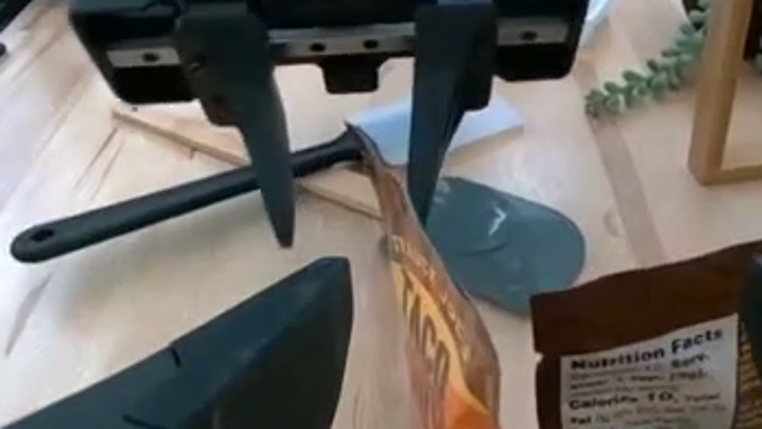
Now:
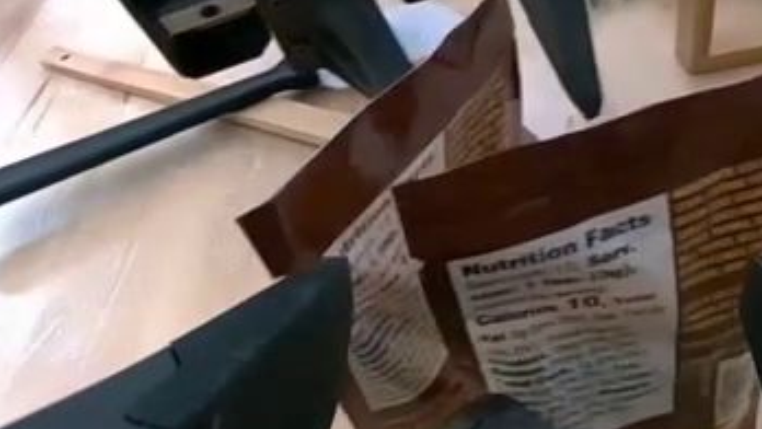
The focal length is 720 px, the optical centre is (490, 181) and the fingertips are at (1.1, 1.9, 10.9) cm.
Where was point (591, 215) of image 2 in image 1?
[678, 327]
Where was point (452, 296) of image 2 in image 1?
[556, 384]
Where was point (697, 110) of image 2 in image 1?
out of view
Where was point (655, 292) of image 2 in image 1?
[719, 393]
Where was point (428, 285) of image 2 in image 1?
[540, 374]
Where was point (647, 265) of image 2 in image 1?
[715, 371]
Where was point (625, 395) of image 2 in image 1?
out of view
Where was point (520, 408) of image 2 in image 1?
out of view
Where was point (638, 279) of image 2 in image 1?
[707, 381]
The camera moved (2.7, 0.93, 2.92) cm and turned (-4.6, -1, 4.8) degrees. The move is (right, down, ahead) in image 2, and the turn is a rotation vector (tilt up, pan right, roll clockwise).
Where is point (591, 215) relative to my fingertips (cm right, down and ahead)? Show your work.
Same point in image 1: (678, 327)
Lens distortion: small
With the camera's turn undone = (678, 327) rotated by (4.6, 1, -4.8) degrees = (698, 252)
Parallax in x = 698 - 591 = 107 px
Pixels from centre = 698 - 490 = 208 px
Depth = (focal length * move right - pixels from centre * move ahead) / parallax = (720 * 2.7 - 208 * 2.92) / 107 = (1944 - 607.36) / 107 = 1336.64 / 107 = 12.5 cm
Right of the camera = (x - centre x) * depth / focal length = (591 - 490) * 12.5 / 720 = 1.8 cm
Down from the camera = (y - centre y) * depth / focal length = (215 - 181) * 12.5 / 720 = 0.6 cm
From the fingertips = (right, down, depth) - fingertips = (1.8, 0.6, 12.5) - (1.1, 1.9, 10.9) = (0.7, -1.3, 1.6) cm
Would the fingertips close on that exact spot? no
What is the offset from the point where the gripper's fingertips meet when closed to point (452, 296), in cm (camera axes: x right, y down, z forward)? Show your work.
Same point in image 1: (556, 384)
Lens distortion: small
With the camera's turn undone = (556, 384) rotated by (4.6, 1, -4.8) degrees = (581, 317)
Parallax in x = 581 - 452 = 129 px
Pixels from centre = 581 - 490 = 91 px
Depth = (focal length * move right - pixels from centre * move ahead) / parallax = (720 * 2.7 - 91 * 2.92) / 129 = (1944 - 265.72) / 129 = 1678.28 / 129 = 13.0 cm
Right of the camera = (x - centre x) * depth / focal length = (452 - 490) * 13.0 / 720 = -0.7 cm
Down from the camera = (y - centre y) * depth / focal length = (296 - 181) * 13.0 / 720 = 2.1 cm
From the fingertips = (right, down, depth) - fingertips = (-0.7, 2.1, 13.0) - (1.1, 1.9, 10.9) = (-1.8, 0.2, 2.1) cm
Would the fingertips close on that exact spot? no
